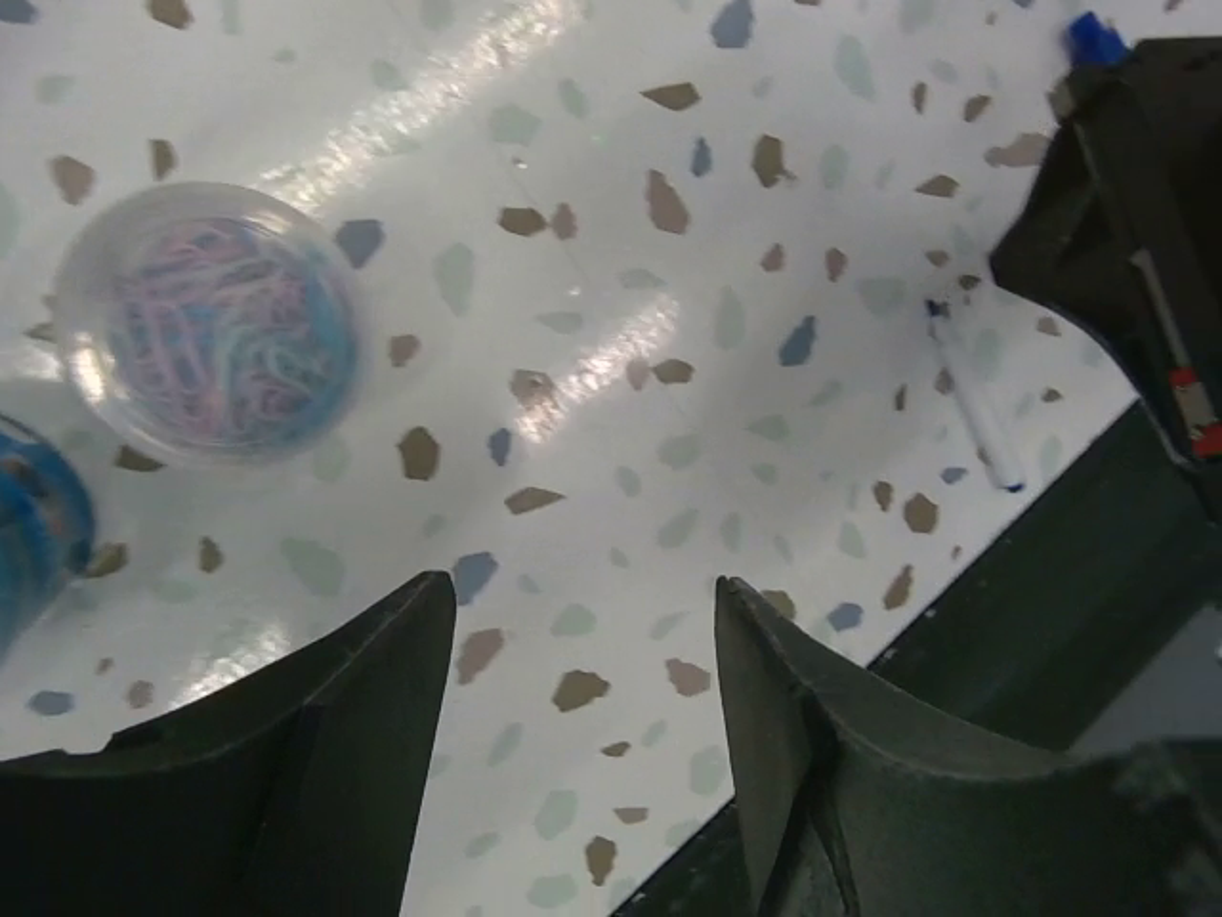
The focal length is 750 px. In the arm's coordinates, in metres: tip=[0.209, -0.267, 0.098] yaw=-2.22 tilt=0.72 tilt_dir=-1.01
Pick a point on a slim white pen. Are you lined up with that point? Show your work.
Slim white pen: at (986, 428)
Going straight down, the gripper lands at: (506, 495)
Gap right in the picture ≈ 0.191 m
Gap up in the picture ≈ 0.014 m
Picture right, in the arm's axes = (cos(yaw), sin(yaw)) = (cos(-2.22), sin(-2.22)) = (-0.605, -0.797)
Picture up, in the arm's axes = (-sin(yaw), cos(yaw)) = (0.797, -0.605)
Move = gap right × picture right + gap up × picture up = 0.191 × (-0.605, -0.797) + 0.014 × (0.797, -0.605) = (-0.104, -0.161) m
New position = tip + move = (0.209, -0.267) + (-0.104, -0.161) = (0.105, -0.428) m
Length of the move = √((-0.104)² + (-0.161)²) = 0.192 m
Lined up (within 0.02 m)? 0.192 ≥ 0.02, so no
